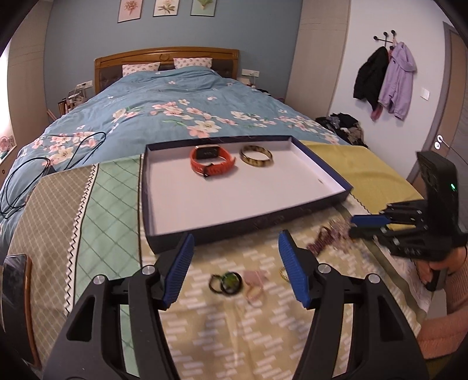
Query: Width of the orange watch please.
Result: About 71mm across.
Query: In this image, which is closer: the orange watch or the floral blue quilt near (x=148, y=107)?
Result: The orange watch is closest.
